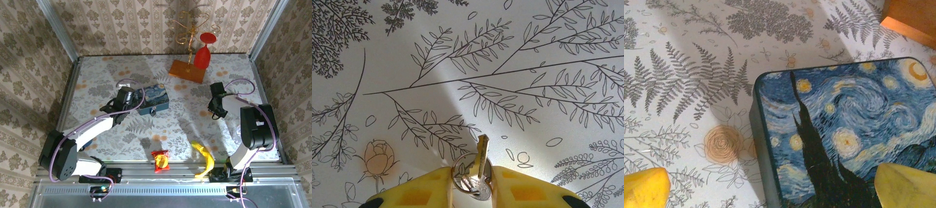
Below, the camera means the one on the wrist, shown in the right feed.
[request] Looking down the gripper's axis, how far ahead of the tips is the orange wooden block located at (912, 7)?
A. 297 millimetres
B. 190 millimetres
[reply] A. 297 millimetres
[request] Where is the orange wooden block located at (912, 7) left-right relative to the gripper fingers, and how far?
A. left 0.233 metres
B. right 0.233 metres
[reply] B. right 0.233 metres
